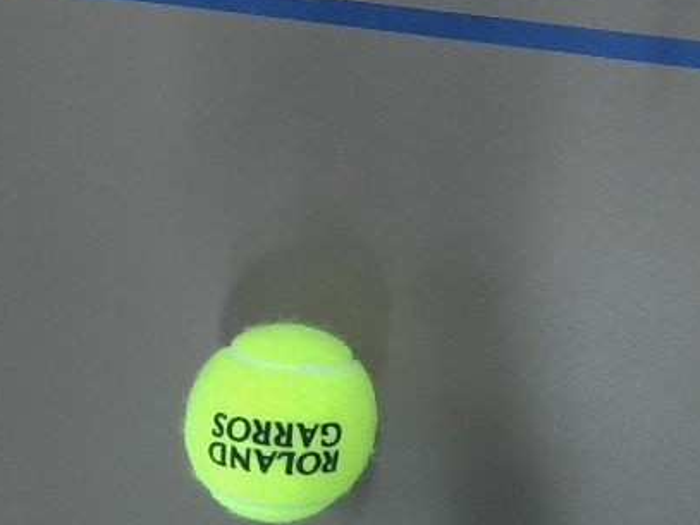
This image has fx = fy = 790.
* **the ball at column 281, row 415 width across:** 65 mm
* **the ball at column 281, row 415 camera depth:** 264 mm
